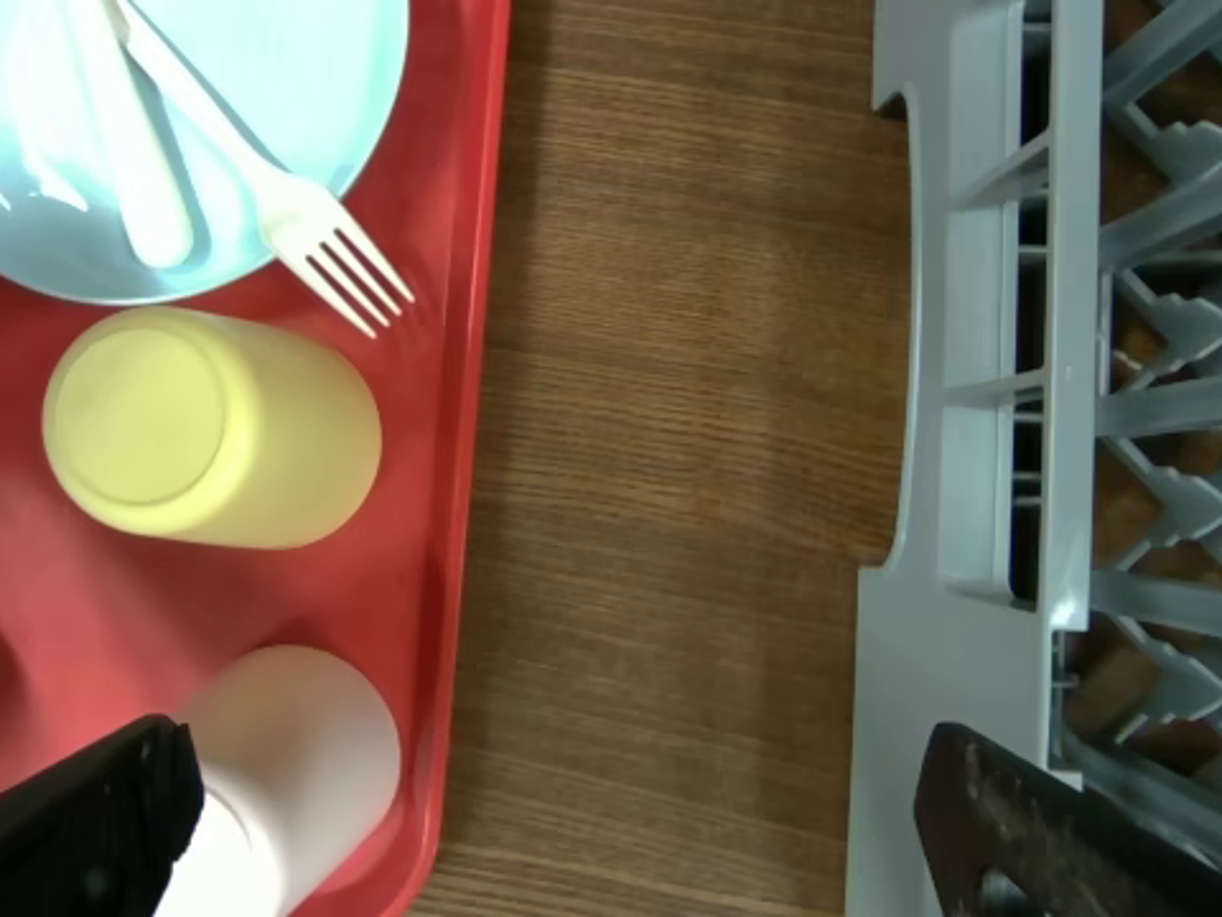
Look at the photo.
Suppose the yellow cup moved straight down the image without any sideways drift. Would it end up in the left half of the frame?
yes
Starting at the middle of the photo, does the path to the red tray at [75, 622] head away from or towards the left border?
towards
